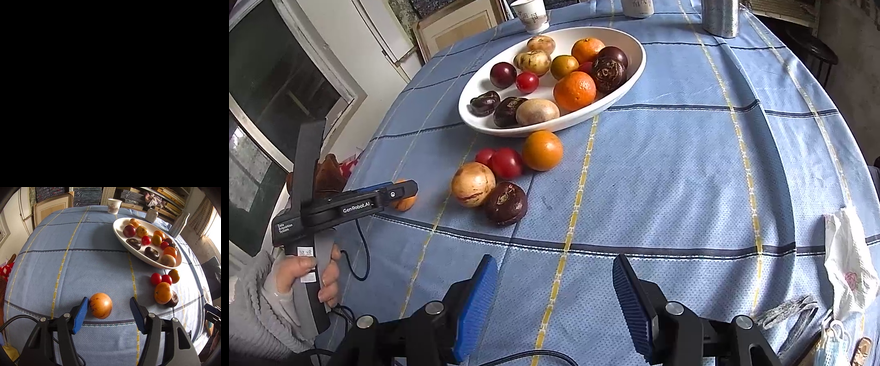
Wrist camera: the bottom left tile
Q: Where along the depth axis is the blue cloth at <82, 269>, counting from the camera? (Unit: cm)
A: 17.0 centimeters
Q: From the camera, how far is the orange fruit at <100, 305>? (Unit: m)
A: 0.110 meters
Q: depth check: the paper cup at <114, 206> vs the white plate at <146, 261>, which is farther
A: the paper cup
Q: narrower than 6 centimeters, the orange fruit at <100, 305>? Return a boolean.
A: true
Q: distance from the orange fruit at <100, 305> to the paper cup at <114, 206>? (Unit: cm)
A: 43.4 centimeters
